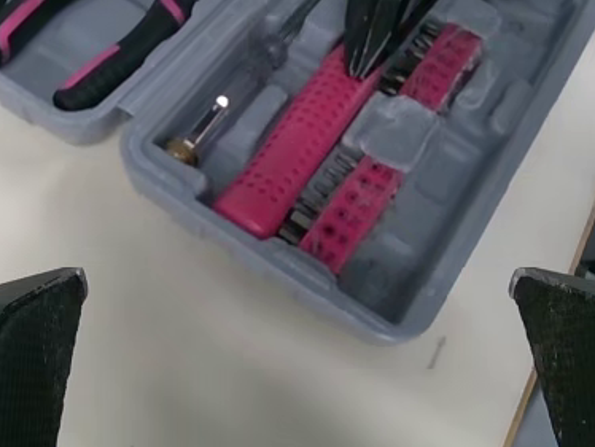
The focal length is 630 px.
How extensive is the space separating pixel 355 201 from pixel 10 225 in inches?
4.60

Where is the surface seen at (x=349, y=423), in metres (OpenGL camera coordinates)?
(0.016, -0.063, -0.195)

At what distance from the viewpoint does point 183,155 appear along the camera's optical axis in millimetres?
215

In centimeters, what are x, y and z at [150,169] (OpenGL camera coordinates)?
(-4.8, 1.8, -20.3)

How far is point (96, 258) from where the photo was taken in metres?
0.202

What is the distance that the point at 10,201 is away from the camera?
0.670ft

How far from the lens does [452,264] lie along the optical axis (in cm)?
21.2

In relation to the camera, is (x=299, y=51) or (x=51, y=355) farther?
(x=299, y=51)

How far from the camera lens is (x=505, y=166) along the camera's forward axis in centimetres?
23.7

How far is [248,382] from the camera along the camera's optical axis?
0.637 feet

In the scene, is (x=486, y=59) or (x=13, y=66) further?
(x=486, y=59)

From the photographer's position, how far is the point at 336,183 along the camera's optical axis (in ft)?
0.747

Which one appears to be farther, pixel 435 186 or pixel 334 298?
pixel 435 186

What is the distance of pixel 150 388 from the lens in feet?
0.613

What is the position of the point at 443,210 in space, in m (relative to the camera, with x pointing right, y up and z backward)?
(0.053, 0.005, -0.235)

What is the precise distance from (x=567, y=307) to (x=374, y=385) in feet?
0.386

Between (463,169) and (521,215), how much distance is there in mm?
28

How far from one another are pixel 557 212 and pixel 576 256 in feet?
0.060

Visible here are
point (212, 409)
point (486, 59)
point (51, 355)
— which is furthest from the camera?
point (486, 59)

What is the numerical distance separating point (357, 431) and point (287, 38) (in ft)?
0.494

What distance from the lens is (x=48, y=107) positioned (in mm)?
209

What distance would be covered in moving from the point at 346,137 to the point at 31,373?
173 mm

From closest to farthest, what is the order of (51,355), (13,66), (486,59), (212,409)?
(51,355), (212,409), (13,66), (486,59)
